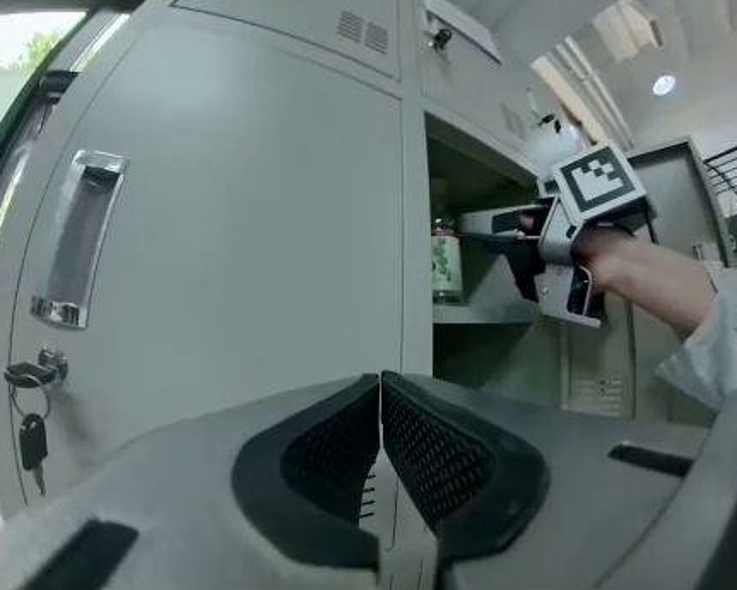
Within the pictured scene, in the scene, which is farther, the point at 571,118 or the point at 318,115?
the point at 571,118

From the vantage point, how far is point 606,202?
152 mm

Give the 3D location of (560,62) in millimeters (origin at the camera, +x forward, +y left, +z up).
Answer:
(2405, -3025, 3438)

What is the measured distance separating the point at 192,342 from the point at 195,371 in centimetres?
1.7

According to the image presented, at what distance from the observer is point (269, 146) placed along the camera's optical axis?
15.8 cm

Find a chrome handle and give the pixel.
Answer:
(77, 235)

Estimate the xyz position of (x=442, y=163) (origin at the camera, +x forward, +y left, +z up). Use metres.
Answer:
(0.338, -0.110, 0.191)

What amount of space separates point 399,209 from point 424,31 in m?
0.34

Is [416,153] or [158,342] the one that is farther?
[416,153]

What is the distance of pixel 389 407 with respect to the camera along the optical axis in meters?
0.11

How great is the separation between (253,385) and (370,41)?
362 mm

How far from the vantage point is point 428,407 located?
86 mm

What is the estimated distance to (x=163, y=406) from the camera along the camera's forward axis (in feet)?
0.40

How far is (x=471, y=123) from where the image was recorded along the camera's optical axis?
10.90 inches

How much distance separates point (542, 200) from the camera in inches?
8.03

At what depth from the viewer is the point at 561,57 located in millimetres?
2322

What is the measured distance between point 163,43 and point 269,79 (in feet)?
0.33

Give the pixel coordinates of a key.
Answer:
(33,438)

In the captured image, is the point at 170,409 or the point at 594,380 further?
the point at 594,380
